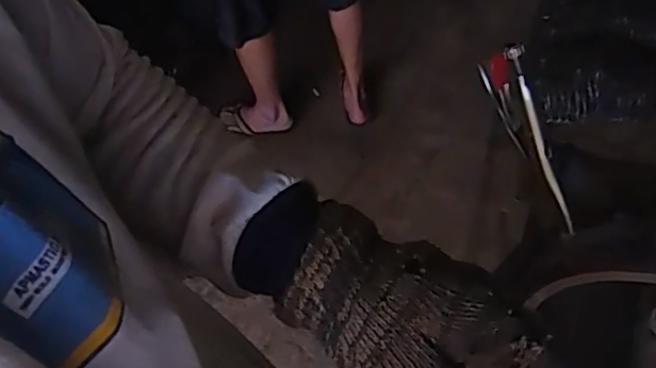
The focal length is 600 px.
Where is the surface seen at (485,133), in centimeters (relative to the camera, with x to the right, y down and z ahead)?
(48.3, -15.5, 183.1)

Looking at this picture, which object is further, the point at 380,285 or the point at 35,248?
the point at 380,285

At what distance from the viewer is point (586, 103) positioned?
68.87 inches

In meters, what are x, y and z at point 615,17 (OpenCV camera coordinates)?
(0.980, -0.569, 2.025)

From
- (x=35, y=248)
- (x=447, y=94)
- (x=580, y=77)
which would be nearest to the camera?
(x=35, y=248)

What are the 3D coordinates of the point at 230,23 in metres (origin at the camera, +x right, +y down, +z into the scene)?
(-0.222, -0.367, 1.395)

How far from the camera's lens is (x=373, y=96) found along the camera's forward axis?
6.589 ft

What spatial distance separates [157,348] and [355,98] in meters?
1.582

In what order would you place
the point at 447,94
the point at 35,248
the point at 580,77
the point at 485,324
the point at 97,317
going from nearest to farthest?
the point at 35,248 → the point at 97,317 → the point at 485,324 → the point at 580,77 → the point at 447,94

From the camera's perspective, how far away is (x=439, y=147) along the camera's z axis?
5.955ft

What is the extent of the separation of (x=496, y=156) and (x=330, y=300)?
61.50 inches

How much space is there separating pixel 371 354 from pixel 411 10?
221.3cm

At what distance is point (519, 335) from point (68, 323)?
0.652ft

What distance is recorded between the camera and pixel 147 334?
24.3cm

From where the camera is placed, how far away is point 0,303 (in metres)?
0.196

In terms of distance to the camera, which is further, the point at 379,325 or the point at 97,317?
the point at 379,325

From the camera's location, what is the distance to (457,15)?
90.07 inches

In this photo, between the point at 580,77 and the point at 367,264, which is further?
the point at 580,77

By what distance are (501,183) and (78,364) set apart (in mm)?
1631

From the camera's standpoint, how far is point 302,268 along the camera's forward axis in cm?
31.3

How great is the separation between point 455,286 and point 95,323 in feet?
0.553

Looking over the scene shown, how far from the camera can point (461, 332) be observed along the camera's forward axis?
0.293m

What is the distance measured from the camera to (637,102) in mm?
1732
